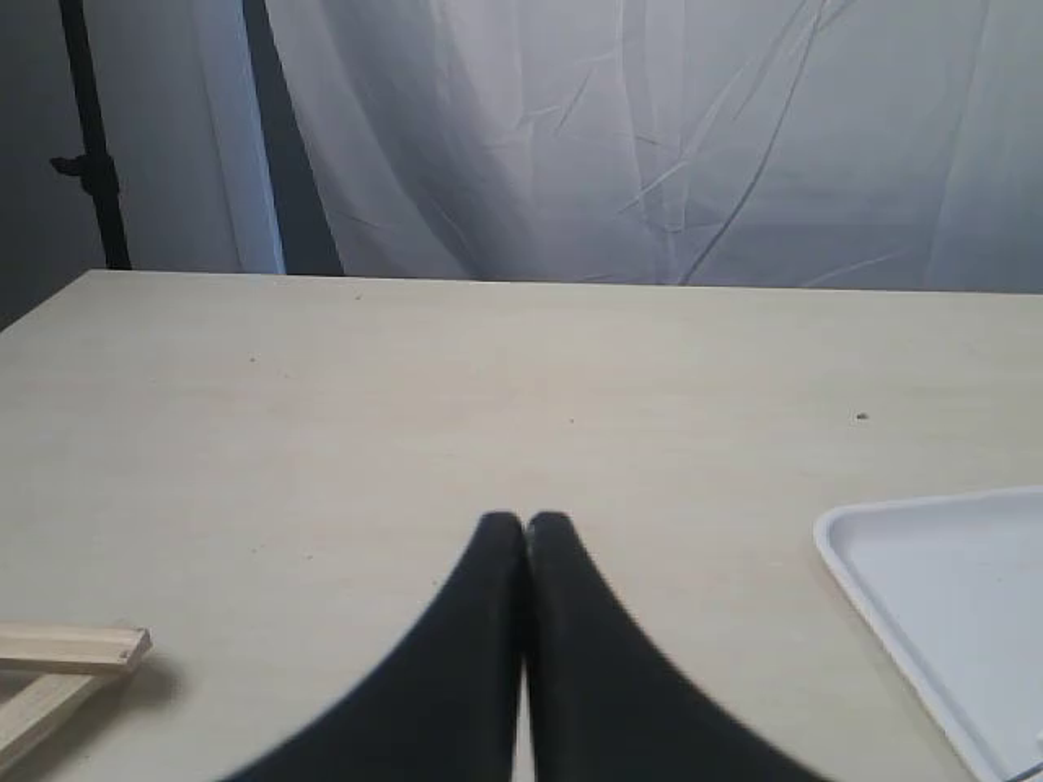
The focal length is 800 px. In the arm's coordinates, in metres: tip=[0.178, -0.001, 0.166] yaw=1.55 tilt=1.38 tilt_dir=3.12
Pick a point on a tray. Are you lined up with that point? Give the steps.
Tray: pixel (937, 595)
Going straight down, the gripper lands: below the image
Error right in the image ≈ 0.194 m
Error up in the image ≈ 0.174 m
Image right, in the arm's axes = (cos(yaw), sin(yaw)) = (cos(1.55), sin(1.55)) = (0.021, 1.000)
Image up, in the arm's axes = (-sin(yaw), cos(yaw)) = (-1.000, 0.021)
Move = error right · image right + error up · image up = 0.194 · (0.021, 1.000) + 0.174 · (-1.000, 0.021) = (-0.170, 0.198) m
Target = tip + move = (0.178, -0.001) + (-0.170, 0.198) = (0.008, 0.197) m
Length of the move = √((-0.170)² + 0.198²) = 0.261 m
Lined up (within 0.02 m)? 0.261 ≥ 0.02, so no
